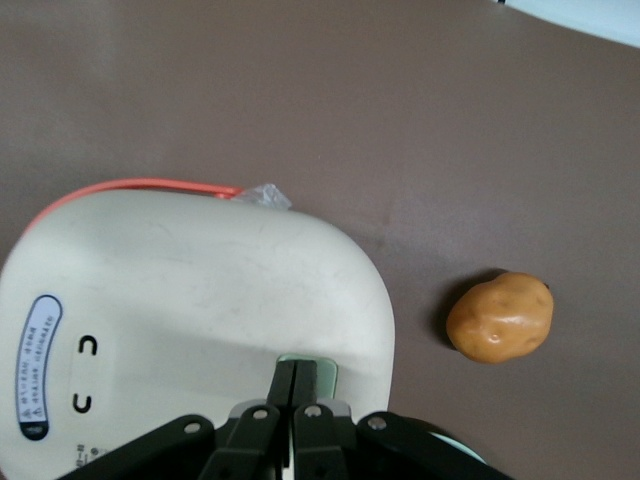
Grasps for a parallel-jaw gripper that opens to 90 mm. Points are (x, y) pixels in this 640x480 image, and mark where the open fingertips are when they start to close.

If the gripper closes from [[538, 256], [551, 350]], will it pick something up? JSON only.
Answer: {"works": false, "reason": "slips"}

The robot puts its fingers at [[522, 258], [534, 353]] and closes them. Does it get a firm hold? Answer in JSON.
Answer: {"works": true}

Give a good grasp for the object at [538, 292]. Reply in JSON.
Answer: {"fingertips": [[479, 270], [512, 361]]}

